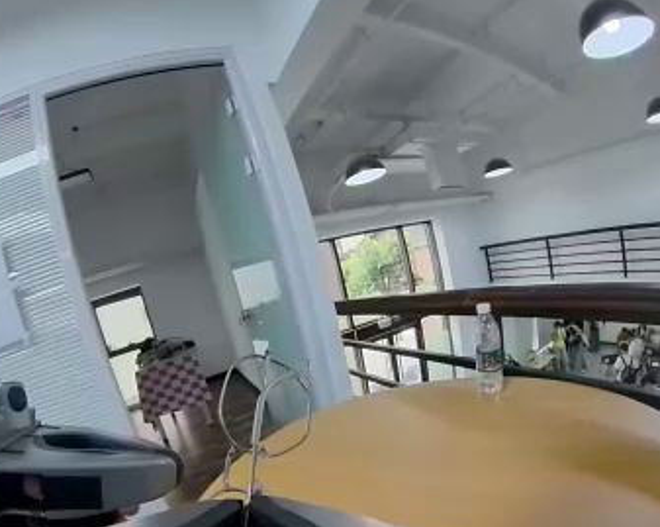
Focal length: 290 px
(1) I need to know: is pixel (143, 424) nearer the camera than pixel (230, 208) is? (yes/no)
Solution: No
(2) Going by depth from the camera, is pixel (202, 279) the nearer one relative to pixel (257, 314)? (yes/no)
Solution: No
(3) How far away from the viewer does pixel (59, 359) sit in m? Digits only.
Solution: 0.83
(4) depth check: pixel (112, 283) beyond pixel (367, 230)? (yes/no)
Solution: No
(5) Estimate, in the real 3D scene, the distance from pixel (59, 359) to pixel (230, 208). Answer in m. Digits only.
Solution: 1.36
